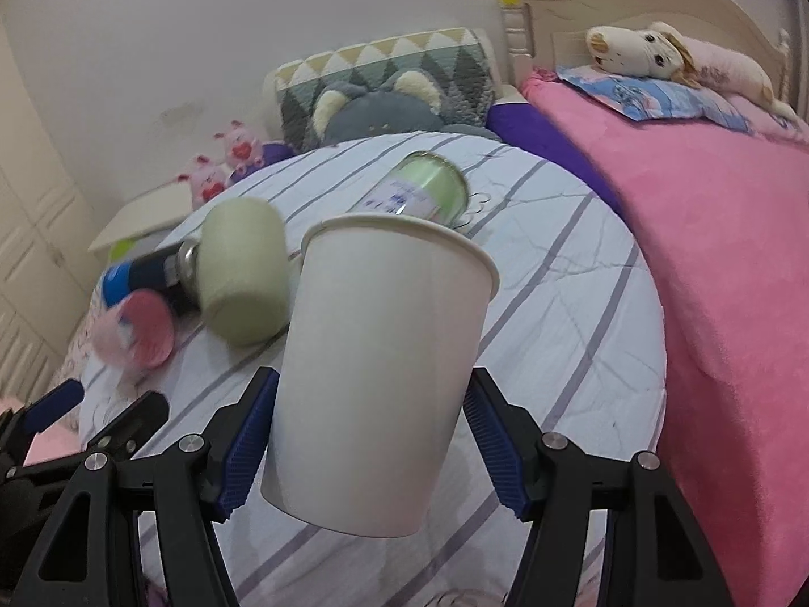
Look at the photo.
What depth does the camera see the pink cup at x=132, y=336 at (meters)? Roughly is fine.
Its depth is about 0.22 m.
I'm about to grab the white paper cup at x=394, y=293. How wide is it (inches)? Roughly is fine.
Just about 2 in.
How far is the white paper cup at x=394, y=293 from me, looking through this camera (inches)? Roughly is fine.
4 in.
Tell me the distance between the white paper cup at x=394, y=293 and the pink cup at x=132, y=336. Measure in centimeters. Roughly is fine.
About 23 cm apart.
